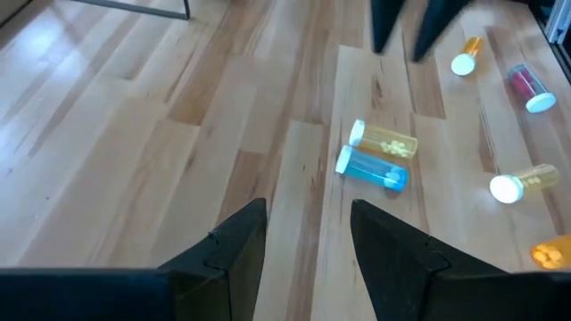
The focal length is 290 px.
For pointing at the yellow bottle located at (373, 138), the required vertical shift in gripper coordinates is down.
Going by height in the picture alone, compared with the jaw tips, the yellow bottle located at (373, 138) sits higher.
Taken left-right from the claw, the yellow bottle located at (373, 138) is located 7.7 cm to the right.
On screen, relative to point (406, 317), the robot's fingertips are higher.
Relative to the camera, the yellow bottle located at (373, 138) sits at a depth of 29.7 cm.
